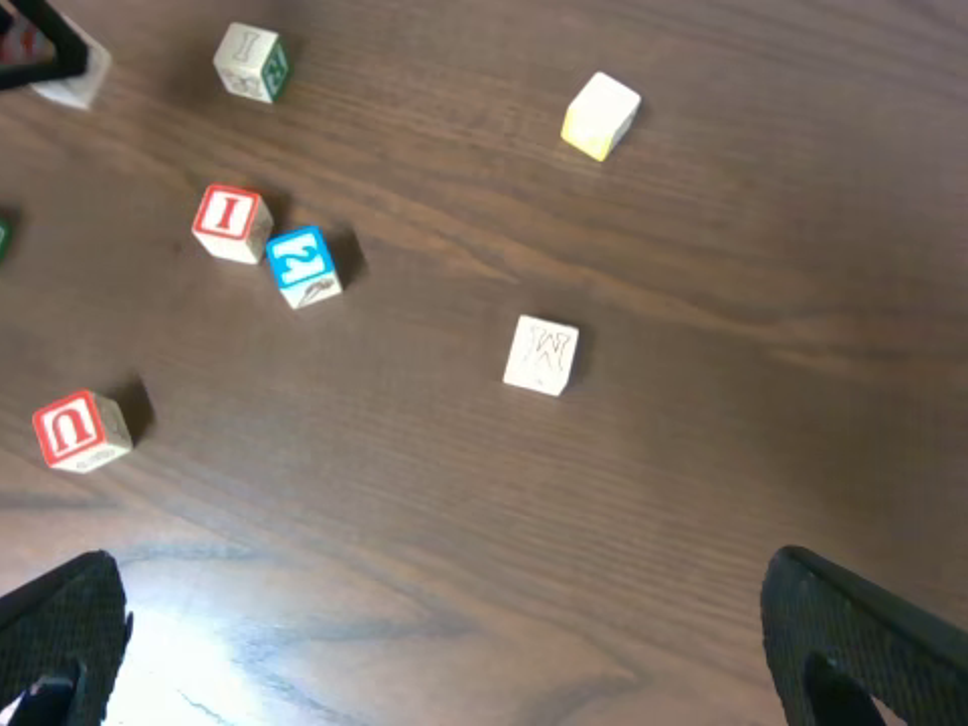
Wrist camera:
Listing them left to right as the camera sees them, which should I name first, the red-printed block @ <79, 424> or the pale block @ <541, 361>? the red-printed block
After img = np.flipud(img), which side of the pale block @ <541, 361> is the red-printed block @ <79, 424> on, left or right? left
